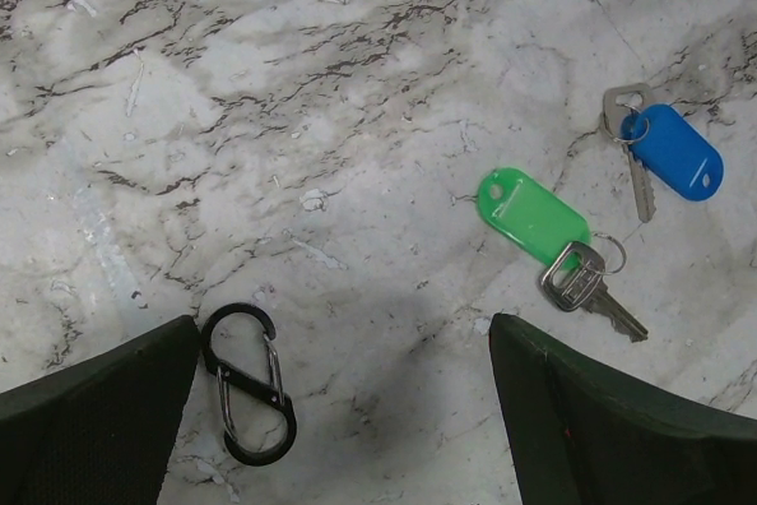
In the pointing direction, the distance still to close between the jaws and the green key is 5 cm.
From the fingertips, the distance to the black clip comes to 3 cm.
